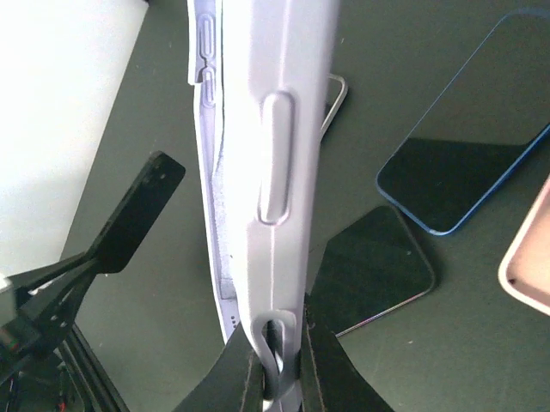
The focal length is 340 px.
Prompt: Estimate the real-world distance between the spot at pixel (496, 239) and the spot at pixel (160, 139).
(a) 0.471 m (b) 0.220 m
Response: a

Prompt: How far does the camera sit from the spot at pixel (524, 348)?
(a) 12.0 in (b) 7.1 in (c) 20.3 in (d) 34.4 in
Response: b

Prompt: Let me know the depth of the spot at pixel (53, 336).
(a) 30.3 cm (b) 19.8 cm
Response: a

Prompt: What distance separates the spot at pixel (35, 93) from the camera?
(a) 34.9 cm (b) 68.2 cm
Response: b

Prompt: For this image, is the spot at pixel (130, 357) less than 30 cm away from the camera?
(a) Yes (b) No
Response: b

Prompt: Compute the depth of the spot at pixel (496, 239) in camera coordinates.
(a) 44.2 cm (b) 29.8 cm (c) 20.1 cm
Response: c

